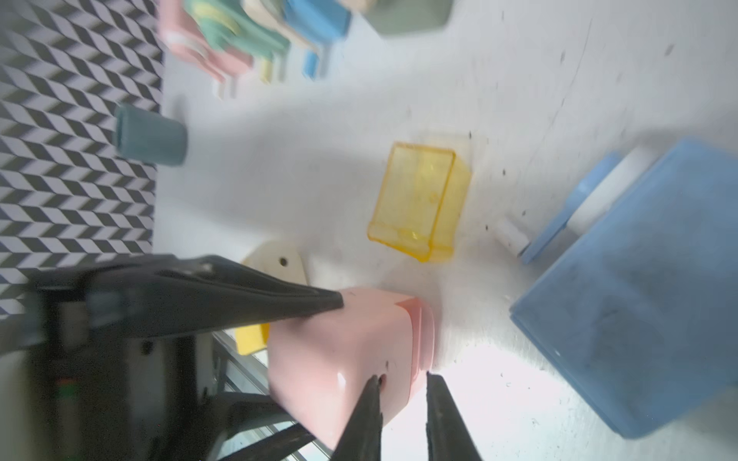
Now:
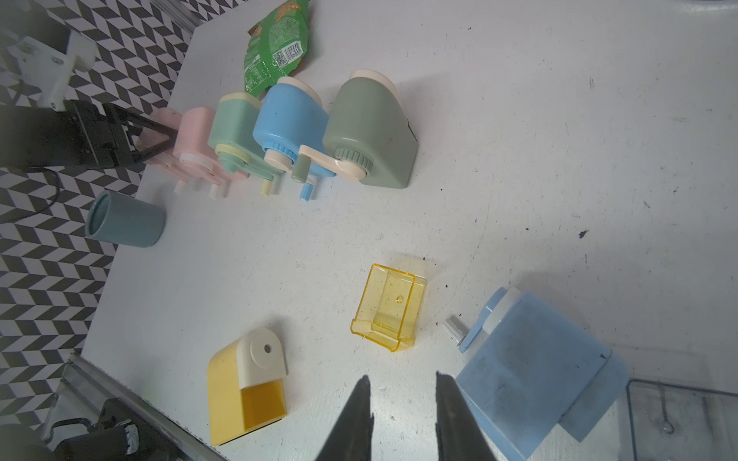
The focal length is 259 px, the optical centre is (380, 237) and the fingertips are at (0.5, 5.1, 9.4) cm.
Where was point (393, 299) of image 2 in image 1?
[423, 192]
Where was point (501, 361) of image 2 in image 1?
[612, 269]
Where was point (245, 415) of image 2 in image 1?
[264, 330]
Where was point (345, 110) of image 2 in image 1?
out of view
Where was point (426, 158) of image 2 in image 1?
out of view
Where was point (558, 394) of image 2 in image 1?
[724, 328]
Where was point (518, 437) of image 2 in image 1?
[636, 396]
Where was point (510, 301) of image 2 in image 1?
[635, 169]
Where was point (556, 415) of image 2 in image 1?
[717, 362]
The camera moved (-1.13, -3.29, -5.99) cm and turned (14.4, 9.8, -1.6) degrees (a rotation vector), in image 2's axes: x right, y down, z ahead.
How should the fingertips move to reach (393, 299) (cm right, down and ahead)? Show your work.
In image 1: (423, 192)
Lens distortion: small, but non-square pixels can throw off triangulation
Depth by eye ≈ 23.4 cm
Right of the camera ≈ 1.2 cm
Down from the camera ≈ 5.2 cm
From the fingertips = (right, down, depth) − fingertips = (1.2, 5.2, 23.4) − (0.5, 5.1, 9.4) = (0.7, 0.1, 14.0) cm
Between the fingers? no
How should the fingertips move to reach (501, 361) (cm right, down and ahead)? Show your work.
In image 1: (612, 269)
Lens distortion: small
With the camera's turn undone = (612, 269) rotated by (-14.4, -9.8, 1.6) degrees = (552, 336)
Shift in x = 552 − 501 = 51 px
Pixels from centre = 552 − 380 = 172 px
Depth = (focal length × move right − pixels from centre × move ahead) / shift = (259 × (-1.13) − 172 × (-5.99)) / 51 = (-292.67 − (-1030.28)) / 51 = 737.61 / 51 = 14.5 cm
Right of the camera ≈ 6.7 cm
Down from the camera ≈ 6.5 cm
From the fingertips = (right, down, depth) − fingertips = (6.7, 6.5, 14.5) − (0.5, 5.1, 9.4) = (6.2, 1.4, 5.1) cm
Between the fingers? no
